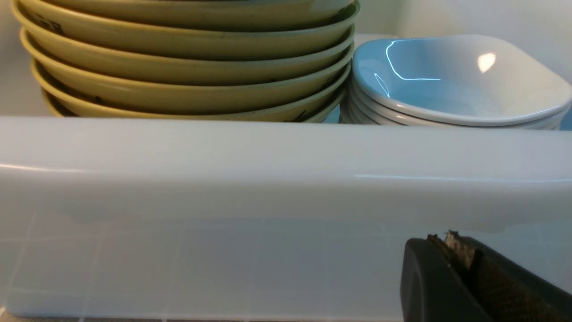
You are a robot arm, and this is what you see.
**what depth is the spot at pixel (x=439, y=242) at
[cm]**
Close to 10.9 cm.

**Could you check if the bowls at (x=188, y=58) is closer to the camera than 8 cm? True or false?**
false

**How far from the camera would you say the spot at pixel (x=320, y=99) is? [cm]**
I'd say 25.0 cm.

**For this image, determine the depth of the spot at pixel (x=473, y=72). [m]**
Around 0.315 m.

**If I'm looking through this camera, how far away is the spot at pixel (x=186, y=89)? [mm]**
The camera is 195 mm from the spot at pixel (x=186, y=89).

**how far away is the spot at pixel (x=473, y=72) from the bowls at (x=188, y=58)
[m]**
It's about 0.228 m.

